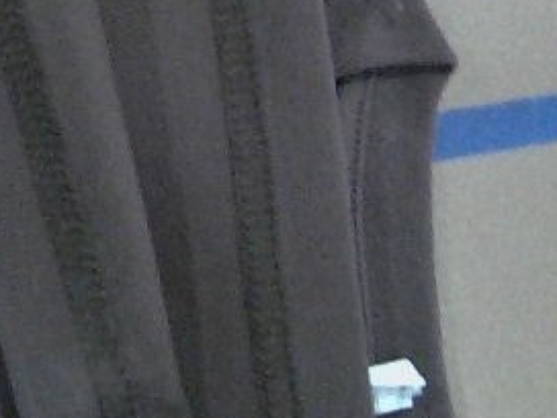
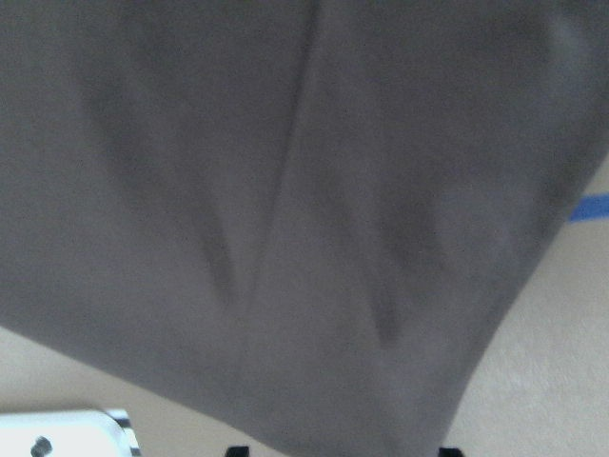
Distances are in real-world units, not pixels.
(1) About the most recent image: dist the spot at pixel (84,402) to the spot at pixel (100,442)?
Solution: The Euclidean distance from the spot at pixel (84,402) to the spot at pixel (100,442) measures 2.6 centimeters.
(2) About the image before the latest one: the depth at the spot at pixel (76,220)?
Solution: Seen from the camera, the spot at pixel (76,220) lies at a depth of 17.7 centimeters.
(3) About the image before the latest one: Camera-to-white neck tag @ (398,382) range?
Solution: Looking through the camera, the white neck tag @ (398,382) is about 19.3 centimeters away.
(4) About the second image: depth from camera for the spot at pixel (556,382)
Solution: The spot at pixel (556,382) is at a depth of 21.4 centimeters.
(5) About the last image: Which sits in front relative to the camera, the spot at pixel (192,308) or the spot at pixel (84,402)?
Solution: Between the spot at pixel (84,402) and the spot at pixel (192,308), the nearer to the camera turns out to be the spot at pixel (192,308).
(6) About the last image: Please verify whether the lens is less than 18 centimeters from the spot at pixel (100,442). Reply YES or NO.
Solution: NO.
